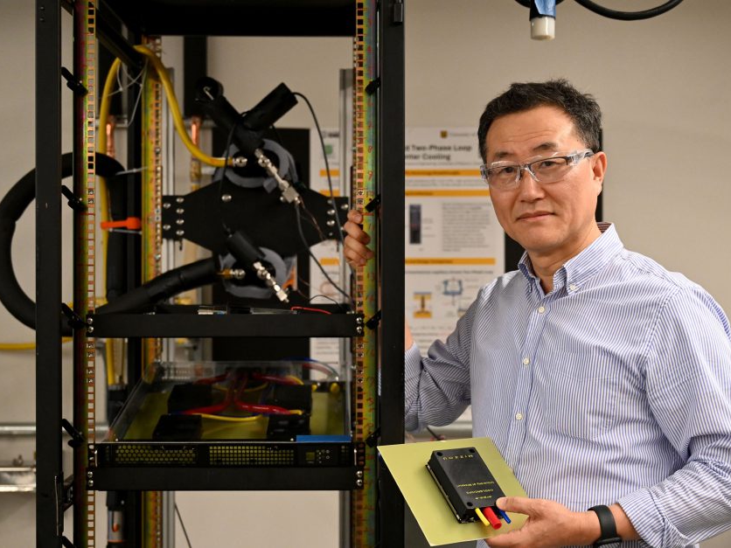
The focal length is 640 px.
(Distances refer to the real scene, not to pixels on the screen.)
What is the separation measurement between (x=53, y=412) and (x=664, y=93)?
2.47m

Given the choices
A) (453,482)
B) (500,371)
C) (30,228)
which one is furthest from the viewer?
(30,228)

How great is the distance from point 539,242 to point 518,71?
160 cm

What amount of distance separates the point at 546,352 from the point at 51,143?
928 mm

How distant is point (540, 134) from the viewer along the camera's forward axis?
1.14 m

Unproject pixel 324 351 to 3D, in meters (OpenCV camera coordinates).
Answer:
(-0.16, 0.31, 2.57)

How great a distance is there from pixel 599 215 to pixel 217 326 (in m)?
1.91

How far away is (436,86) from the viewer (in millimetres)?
2542

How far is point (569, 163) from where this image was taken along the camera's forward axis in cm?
113

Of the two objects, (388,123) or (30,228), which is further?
(30,228)

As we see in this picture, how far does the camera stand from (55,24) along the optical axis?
1041 millimetres

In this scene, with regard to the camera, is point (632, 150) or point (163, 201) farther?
point (632, 150)

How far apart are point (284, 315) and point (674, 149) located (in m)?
2.08

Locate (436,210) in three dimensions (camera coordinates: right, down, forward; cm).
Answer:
(28, -25, 257)

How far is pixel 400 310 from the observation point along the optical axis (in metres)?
1.09

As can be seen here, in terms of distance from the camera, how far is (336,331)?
1.13 metres

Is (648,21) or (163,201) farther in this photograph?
(648,21)

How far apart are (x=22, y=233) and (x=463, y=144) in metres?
1.75

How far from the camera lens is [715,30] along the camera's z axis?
2.57m

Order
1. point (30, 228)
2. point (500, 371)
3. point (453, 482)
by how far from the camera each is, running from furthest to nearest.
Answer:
point (30, 228)
point (500, 371)
point (453, 482)

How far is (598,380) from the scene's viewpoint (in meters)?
1.11

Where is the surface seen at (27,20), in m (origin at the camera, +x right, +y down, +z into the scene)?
(-1.29, -0.97, 2.42)

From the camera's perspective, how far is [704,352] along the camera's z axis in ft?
3.42
